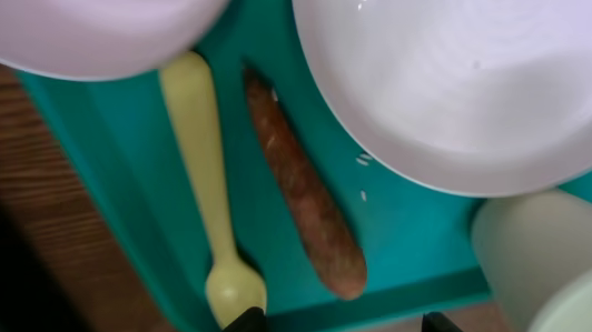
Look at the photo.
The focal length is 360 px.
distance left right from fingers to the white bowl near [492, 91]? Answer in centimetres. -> Right 6.9 centimetres.
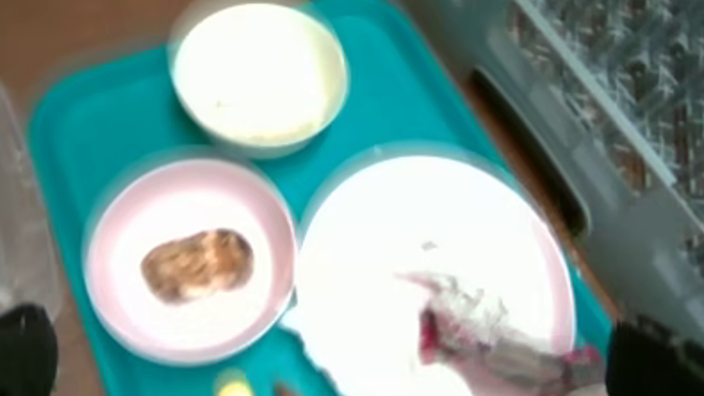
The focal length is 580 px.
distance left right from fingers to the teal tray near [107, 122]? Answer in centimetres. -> Left 16.4 centimetres.
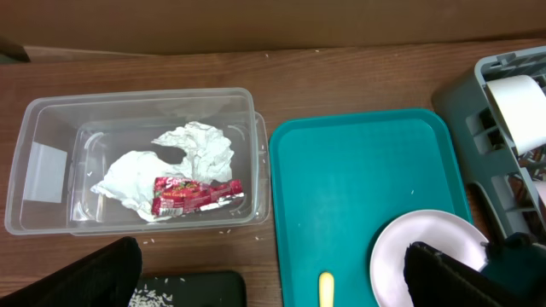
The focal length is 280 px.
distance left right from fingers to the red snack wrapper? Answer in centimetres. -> Left 13.5 centimetres.
